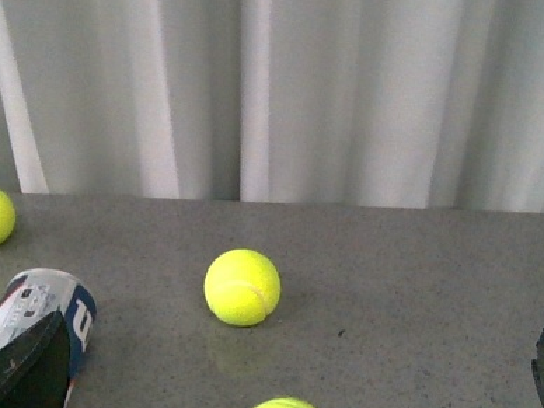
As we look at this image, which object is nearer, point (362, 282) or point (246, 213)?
point (362, 282)

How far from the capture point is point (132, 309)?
1.693 feet

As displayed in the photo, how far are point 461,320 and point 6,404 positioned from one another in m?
0.50

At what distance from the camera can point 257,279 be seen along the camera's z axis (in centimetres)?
47.3

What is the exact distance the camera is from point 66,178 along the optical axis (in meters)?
0.70

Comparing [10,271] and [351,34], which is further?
[351,34]

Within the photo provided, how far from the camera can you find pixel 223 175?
0.71 meters

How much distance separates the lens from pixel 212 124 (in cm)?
67.5

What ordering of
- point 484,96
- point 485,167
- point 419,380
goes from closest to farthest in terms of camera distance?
point 419,380 < point 484,96 < point 485,167

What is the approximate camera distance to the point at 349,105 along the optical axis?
66.2cm

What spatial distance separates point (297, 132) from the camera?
25.96 inches

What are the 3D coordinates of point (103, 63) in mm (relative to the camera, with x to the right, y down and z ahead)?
(-197, -164, 642)

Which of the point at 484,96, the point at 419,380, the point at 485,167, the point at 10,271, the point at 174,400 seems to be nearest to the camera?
the point at 174,400

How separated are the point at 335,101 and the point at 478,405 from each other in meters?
0.36

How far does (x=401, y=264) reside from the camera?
595 millimetres

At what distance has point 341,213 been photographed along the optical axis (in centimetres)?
68.5

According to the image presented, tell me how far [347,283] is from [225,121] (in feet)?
0.82

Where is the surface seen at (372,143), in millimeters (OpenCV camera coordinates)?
(120, -72, 676)

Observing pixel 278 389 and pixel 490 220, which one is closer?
pixel 278 389

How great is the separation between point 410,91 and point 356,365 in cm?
31.5

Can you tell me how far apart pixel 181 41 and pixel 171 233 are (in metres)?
0.21

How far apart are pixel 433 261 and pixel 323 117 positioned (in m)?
0.21

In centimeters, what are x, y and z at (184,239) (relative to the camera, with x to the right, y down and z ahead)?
(-9.8, 3.9, 62.1)
